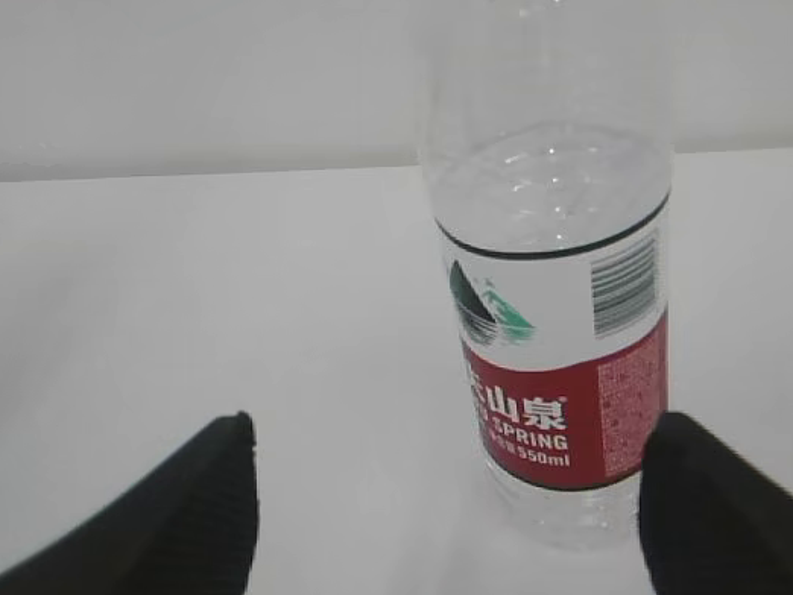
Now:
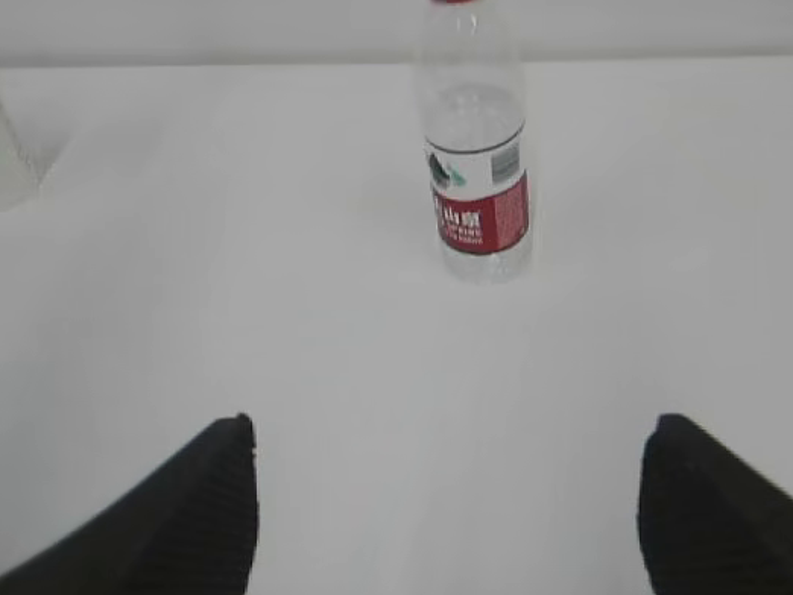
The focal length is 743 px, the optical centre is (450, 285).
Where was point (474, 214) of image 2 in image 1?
[552, 402]
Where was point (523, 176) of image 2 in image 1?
[662, 320]
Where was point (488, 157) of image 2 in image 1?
[585, 266]
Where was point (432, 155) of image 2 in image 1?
[455, 268]
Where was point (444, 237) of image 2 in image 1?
[490, 449]
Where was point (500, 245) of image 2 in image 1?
[609, 471]
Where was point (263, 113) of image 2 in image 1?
[239, 240]
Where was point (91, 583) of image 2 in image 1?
on the gripper
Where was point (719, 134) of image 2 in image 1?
out of view
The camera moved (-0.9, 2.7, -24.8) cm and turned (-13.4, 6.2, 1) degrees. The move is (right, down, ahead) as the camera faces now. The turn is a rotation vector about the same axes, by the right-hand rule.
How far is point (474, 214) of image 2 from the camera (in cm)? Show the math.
Match in image 1: (552, 402)
Lens distortion: small
Without the rotation = (552, 402) rotated by (13.4, -6.2, -1) degrees = (471, 226)
Disparity in y = 226 - 214 = 12 px
Pixels from centre = 226 - 285 = -59 px
Depth = (focal length * move down - pixels from centre * move ahead) / disparity = (743 * 2.7 - (-59) * (-24.8)) / 12 = (2006.1 - 1463.2) / 12 = 542.9 / 12 = 45.2 cm
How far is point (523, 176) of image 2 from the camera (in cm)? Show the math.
Match in image 1: (662, 320)
Lens distortion: small
Without the rotation = (662, 320) rotated by (13.4, -6.2, -1) degrees = (579, 143)
Disparity in x = 579 - 523 = 56 px
Pixels from centre = 579 - 450 = 129 px
Depth = (focal length * move right - pixels from centre * move ahead) / disparity = (743 * (-0.9) - 129 * (-24.8)) / 56 = (-668.7 - (-3199.2)) / 56 = 2530.5 / 56 = 45.2 cm
